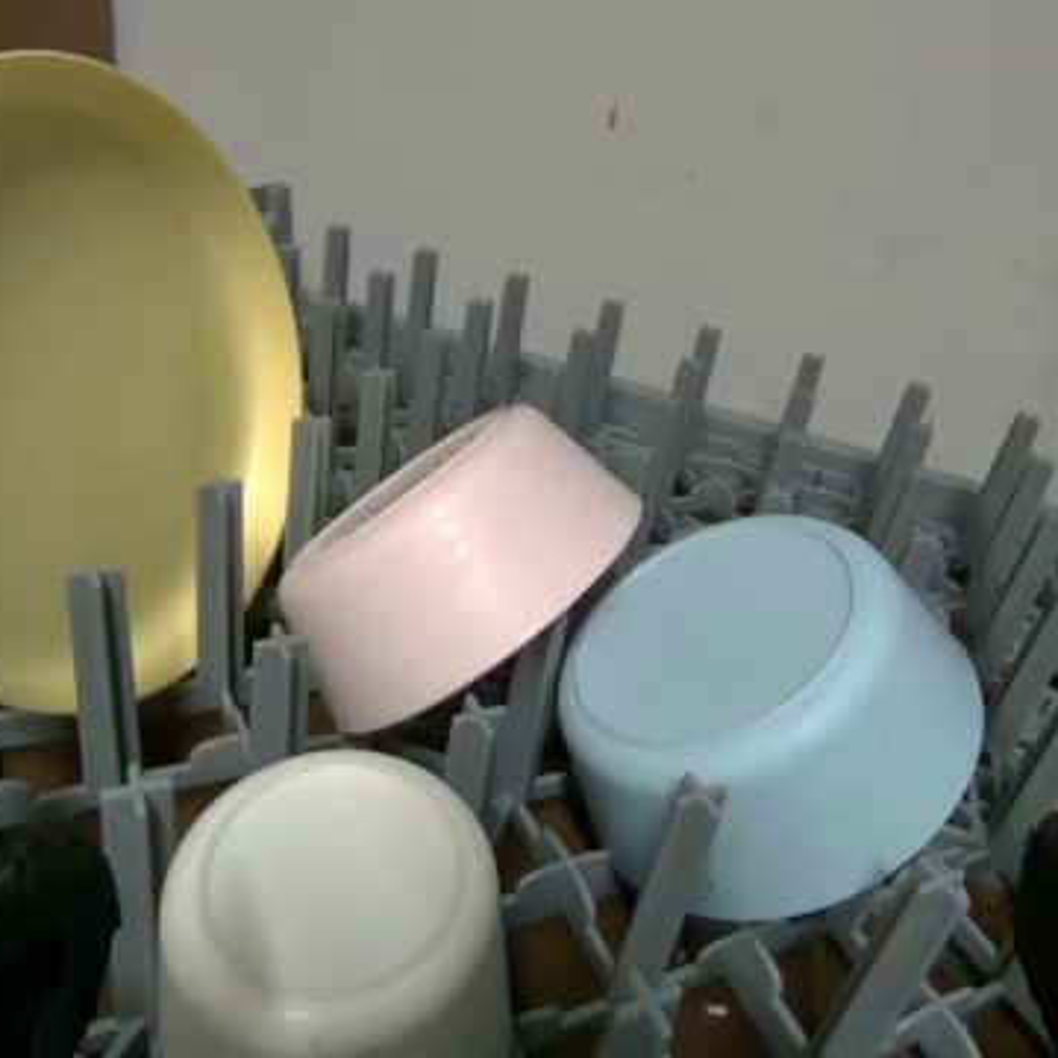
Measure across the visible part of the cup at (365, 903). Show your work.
True size ≈ 5.6 cm
Edge pixels: (163, 903), (498, 903)
Size in pixels = 498 - 163 = 335 px
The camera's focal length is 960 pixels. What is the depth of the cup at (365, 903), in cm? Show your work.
Distance = focal length × true size / size in pixels = 960 × 5.6 / 335 = 16.0 cm
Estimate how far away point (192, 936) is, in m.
0.151
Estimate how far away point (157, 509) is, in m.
0.319
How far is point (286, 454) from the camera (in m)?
0.353
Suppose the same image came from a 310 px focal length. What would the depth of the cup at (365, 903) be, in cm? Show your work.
Distance = focal length × true size / size in pixels = 310 × 5.6 / 335 = 5.2 cm
